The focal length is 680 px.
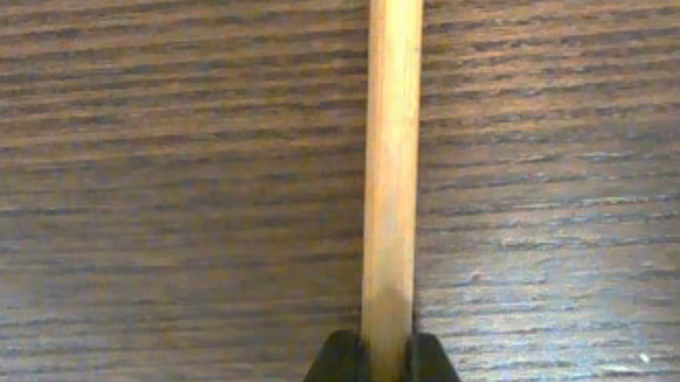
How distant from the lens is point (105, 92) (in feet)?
0.321

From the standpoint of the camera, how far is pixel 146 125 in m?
0.098

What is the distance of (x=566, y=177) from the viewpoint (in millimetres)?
95

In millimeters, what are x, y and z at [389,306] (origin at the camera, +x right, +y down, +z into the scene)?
(7, 16, 99)

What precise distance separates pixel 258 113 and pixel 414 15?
26 millimetres

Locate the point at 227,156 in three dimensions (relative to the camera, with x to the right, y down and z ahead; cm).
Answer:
(-1.6, -0.5, 9.9)

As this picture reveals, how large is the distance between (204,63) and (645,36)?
0.204 feet

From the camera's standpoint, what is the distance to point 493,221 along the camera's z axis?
0.319 ft

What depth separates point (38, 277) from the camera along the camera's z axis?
10.5 cm

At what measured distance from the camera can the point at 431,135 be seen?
95mm

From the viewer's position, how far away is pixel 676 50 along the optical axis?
0.295 ft

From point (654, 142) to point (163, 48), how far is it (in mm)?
71

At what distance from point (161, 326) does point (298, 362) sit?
0.83 inches

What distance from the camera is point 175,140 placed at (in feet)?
0.323

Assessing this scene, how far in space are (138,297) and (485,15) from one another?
6.5 cm

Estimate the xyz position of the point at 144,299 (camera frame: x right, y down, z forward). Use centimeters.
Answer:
(-2.9, 1.6, 10.4)

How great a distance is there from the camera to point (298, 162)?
0.321ft
